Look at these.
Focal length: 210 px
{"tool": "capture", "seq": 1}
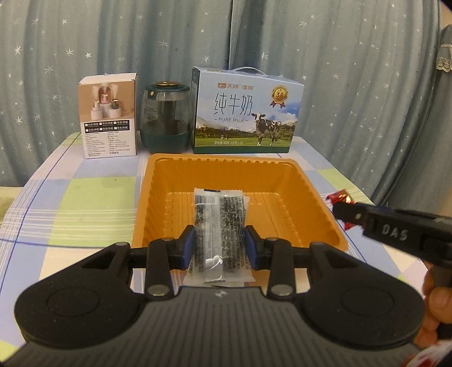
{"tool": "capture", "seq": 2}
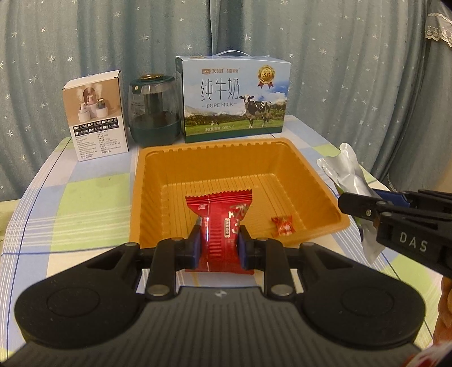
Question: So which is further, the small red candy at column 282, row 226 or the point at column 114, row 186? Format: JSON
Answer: {"answer": "point at column 114, row 186"}

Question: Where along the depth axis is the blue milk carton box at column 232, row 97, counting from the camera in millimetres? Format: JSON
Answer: {"answer_mm": 474}

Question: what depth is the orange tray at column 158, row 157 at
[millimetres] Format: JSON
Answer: {"answer_mm": 342}

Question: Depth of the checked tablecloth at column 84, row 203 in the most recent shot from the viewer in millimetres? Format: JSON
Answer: {"answer_mm": 324}

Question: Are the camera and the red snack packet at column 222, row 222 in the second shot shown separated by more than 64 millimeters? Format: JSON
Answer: {"answer": true}

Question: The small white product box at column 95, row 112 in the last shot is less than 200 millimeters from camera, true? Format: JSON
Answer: {"answer": false}

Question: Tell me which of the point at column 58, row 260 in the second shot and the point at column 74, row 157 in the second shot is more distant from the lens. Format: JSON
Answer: {"answer": "point at column 74, row 157 in the second shot"}

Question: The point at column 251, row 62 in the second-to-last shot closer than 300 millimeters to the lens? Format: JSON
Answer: {"answer": false}

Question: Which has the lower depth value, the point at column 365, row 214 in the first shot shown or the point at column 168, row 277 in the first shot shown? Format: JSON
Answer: {"answer": "point at column 168, row 277 in the first shot shown"}

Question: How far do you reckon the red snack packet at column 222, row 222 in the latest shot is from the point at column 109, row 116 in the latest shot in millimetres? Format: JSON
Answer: {"answer_mm": 399}

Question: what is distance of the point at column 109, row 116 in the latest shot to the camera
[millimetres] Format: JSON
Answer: {"answer_mm": 406}

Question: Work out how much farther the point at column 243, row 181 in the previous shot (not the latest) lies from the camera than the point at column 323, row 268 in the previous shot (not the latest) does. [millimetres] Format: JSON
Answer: {"answer_mm": 318}

